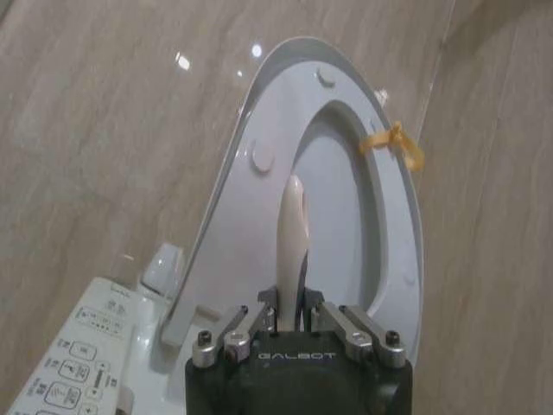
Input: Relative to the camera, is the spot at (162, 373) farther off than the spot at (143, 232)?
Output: no
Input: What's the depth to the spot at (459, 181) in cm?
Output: 84.3
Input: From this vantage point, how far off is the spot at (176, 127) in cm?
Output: 64.0
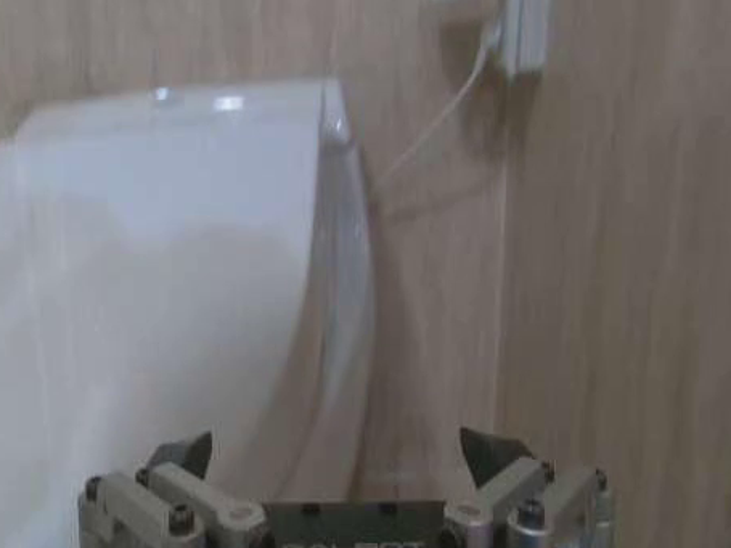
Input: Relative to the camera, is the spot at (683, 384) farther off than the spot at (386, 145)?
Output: no
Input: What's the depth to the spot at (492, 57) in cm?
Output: 78.1
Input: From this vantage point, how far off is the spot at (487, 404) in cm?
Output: 90.6
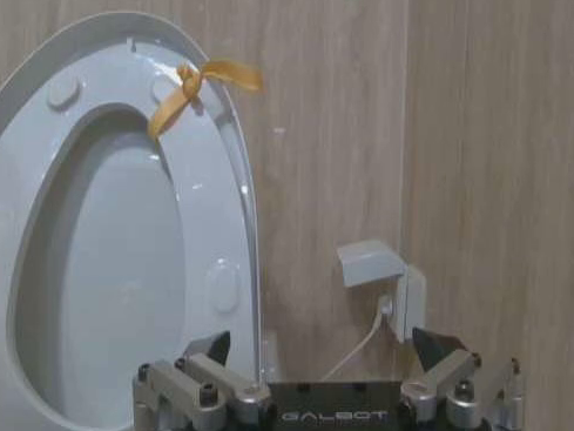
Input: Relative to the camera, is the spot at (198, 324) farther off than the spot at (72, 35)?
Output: no
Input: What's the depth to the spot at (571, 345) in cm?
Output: 33.4
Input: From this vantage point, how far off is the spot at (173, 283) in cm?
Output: 51.5
